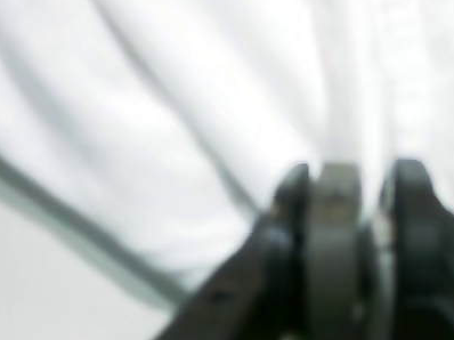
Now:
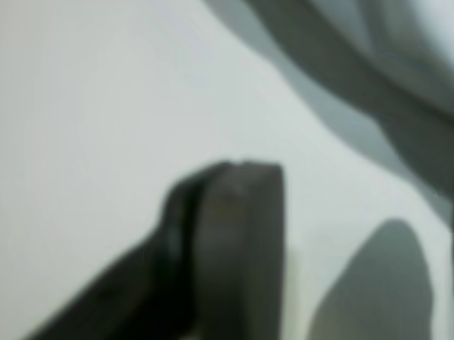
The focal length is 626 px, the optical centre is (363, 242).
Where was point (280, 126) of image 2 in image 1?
out of view
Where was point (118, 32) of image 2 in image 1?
out of view
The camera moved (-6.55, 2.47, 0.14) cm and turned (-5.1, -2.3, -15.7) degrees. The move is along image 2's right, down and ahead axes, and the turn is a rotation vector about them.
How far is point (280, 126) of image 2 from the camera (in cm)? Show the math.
Same point in image 1: out of view, so can't triangulate
Depth by eye ≈ 12.6 cm
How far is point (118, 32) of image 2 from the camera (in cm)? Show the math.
Same point in image 1: out of view, so can't triangulate
Depth by eye ≈ 13.0 cm
